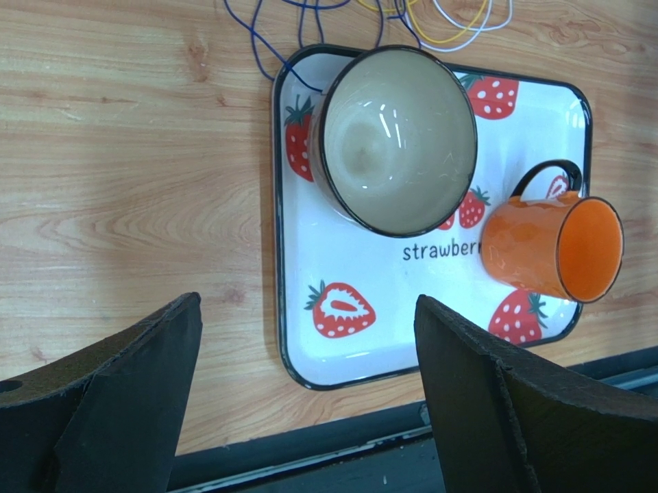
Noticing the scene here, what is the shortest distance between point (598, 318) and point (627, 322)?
0.061 meters

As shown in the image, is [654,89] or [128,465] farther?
[654,89]

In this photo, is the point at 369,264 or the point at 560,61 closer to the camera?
the point at 369,264

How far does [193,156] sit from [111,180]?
0.057 meters

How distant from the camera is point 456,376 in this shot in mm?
107

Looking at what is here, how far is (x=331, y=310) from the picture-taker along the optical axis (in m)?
0.365

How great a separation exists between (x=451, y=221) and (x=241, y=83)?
0.223 meters

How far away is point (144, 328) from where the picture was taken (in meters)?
0.106

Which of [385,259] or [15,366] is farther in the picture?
[385,259]

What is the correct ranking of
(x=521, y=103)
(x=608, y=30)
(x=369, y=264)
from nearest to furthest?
(x=369, y=264) < (x=521, y=103) < (x=608, y=30)

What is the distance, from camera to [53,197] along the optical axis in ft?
0.887

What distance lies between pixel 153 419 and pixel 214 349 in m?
0.232

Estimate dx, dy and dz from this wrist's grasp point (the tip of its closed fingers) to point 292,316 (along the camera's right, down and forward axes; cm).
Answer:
(-2.2, 3.4, 19.6)

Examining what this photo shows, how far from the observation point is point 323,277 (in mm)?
359

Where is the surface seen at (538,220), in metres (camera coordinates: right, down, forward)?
(0.177, -0.022, 0.383)

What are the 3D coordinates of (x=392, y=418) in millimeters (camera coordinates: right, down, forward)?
(60, 165, 425)

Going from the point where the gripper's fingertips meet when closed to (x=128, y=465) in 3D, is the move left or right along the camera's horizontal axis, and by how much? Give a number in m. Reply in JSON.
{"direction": "left", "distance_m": 0.033}

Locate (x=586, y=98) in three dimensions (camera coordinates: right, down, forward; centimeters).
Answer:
(26.5, -15.2, 46.8)

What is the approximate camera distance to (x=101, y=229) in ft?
0.934

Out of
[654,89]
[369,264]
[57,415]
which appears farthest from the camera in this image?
[654,89]

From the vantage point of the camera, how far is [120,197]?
11.36 inches

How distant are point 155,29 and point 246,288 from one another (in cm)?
18.9

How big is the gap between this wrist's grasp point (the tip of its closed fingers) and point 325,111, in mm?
165

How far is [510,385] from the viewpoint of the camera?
0.080m

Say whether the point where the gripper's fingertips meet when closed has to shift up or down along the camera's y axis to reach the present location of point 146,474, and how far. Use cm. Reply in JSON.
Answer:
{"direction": "down", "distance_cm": 3.1}

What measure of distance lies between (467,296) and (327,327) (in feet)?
0.497

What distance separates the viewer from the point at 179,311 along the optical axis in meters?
0.121
